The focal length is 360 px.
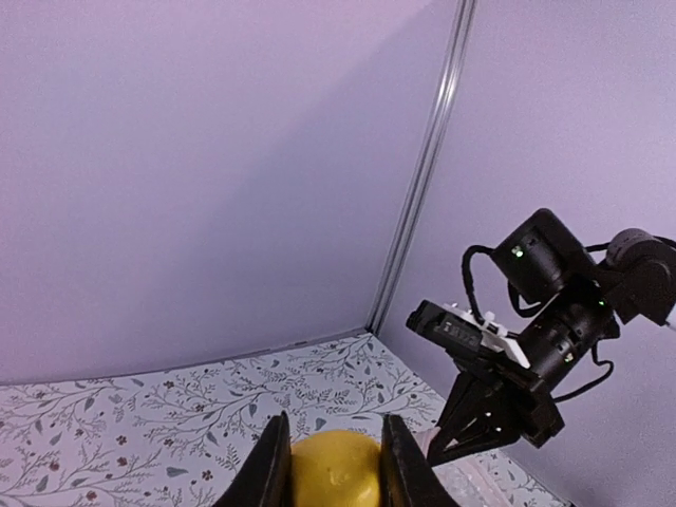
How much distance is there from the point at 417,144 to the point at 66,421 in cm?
84.9

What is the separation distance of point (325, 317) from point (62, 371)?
1.855 ft

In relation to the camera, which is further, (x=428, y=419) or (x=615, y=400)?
(x=428, y=419)

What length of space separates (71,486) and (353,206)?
2.262 ft

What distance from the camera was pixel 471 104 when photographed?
2.244 feet

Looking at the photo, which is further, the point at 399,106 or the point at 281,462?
the point at 399,106

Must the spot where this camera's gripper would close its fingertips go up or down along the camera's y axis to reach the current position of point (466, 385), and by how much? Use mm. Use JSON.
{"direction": "down", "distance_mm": 56}

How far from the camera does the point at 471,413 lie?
0.778 ft

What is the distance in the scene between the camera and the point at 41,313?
0.426 metres

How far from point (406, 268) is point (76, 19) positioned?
0.803m

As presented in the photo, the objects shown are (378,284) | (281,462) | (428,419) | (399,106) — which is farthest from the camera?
(378,284)

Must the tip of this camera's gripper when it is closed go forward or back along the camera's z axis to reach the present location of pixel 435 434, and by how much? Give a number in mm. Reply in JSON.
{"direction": "forward", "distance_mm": 156}

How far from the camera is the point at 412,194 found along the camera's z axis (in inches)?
31.34

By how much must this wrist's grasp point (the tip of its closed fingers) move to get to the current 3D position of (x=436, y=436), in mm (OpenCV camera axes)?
(79, 94, 153)

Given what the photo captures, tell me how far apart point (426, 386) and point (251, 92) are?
663 mm

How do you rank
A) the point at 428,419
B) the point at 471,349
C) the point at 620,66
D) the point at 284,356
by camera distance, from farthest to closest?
the point at 284,356 → the point at 428,419 → the point at 620,66 → the point at 471,349

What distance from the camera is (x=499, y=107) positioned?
635 millimetres

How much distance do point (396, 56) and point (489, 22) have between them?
0.805 ft

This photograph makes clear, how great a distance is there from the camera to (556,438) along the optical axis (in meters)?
0.543

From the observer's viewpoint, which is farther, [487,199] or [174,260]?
[487,199]

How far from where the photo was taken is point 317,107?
57.2 cm

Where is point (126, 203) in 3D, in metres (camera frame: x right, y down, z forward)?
(-0.298, -0.065, 0.454)

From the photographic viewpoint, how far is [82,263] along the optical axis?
0.445m

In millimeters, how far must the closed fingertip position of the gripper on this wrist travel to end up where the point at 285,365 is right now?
635

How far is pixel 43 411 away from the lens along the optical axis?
40.4cm

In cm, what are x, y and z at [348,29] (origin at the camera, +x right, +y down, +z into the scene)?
(2.2, -37.2, 53.3)

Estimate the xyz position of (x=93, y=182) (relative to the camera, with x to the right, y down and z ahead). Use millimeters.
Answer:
(-331, -91, 413)
